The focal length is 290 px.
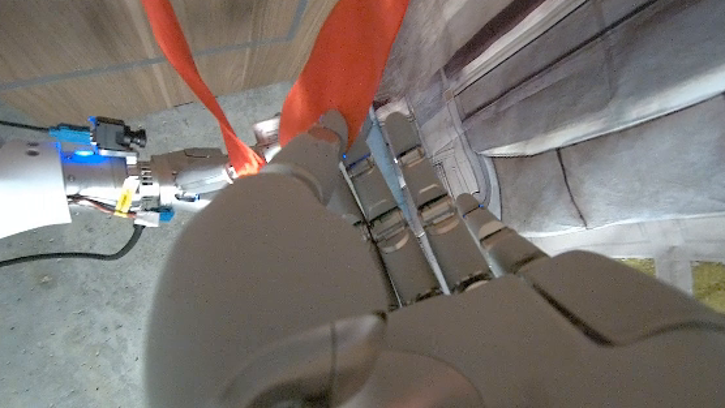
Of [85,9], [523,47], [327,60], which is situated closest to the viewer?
[327,60]

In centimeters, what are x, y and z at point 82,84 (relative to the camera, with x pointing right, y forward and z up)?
(-47.7, 53.5, 18.6)

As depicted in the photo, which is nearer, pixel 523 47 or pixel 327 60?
pixel 327 60

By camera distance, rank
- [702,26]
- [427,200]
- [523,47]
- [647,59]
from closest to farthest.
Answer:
[427,200], [702,26], [647,59], [523,47]

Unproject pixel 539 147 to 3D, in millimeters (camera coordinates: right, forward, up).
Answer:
(317, 511, 91)

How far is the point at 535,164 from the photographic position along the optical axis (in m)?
0.528

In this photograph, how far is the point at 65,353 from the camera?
63.1cm

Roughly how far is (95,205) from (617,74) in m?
0.628

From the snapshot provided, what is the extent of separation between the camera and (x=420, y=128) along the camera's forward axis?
817mm

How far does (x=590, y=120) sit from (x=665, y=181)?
0.405 feet

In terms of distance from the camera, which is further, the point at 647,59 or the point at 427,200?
the point at 647,59

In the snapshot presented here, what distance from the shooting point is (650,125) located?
366mm

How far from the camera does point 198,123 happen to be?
2.565 feet

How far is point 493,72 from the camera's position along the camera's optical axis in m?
0.555

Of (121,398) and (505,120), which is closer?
(505,120)

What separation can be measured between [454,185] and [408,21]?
38.2 centimetres

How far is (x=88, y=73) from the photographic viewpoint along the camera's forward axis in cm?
51.4

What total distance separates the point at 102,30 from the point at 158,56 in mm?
106

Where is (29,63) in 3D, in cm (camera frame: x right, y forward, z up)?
(-46.8, 44.6, 18.0)

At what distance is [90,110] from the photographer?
619 mm

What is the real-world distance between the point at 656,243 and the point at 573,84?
10.21 inches

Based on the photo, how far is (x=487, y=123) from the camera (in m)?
0.604

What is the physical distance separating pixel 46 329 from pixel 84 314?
0.060 m
